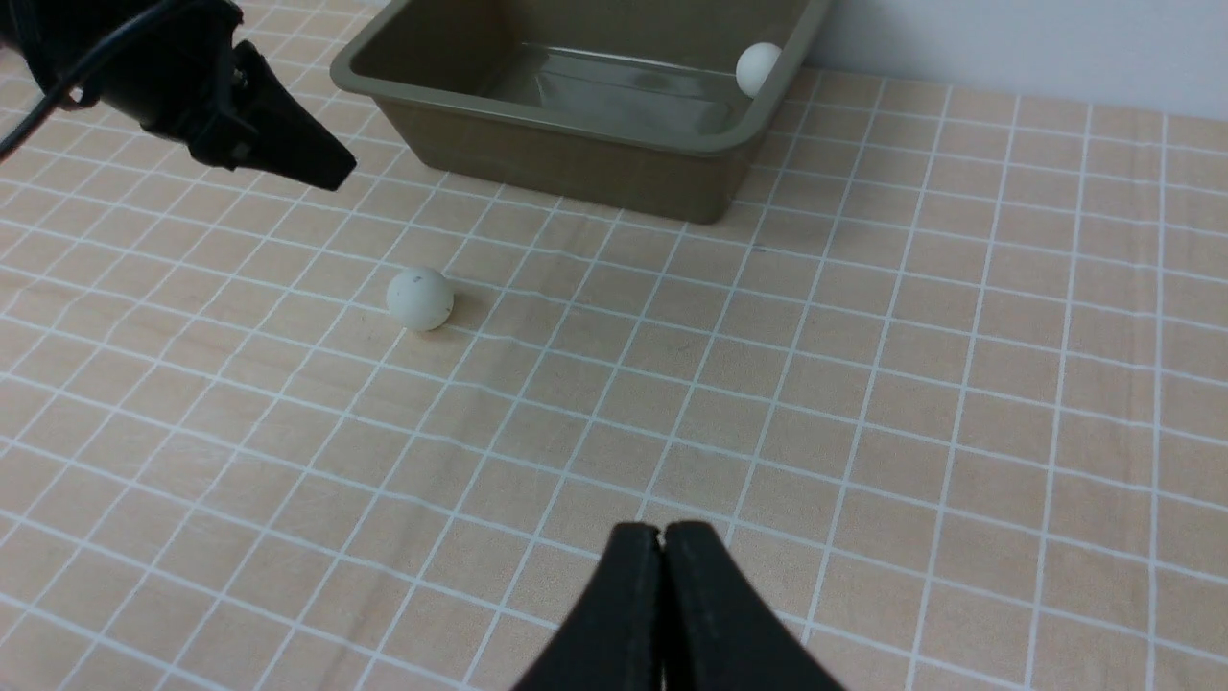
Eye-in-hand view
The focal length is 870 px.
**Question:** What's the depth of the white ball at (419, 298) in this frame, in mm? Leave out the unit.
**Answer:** 532

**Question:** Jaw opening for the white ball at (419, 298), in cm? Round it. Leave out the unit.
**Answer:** 4

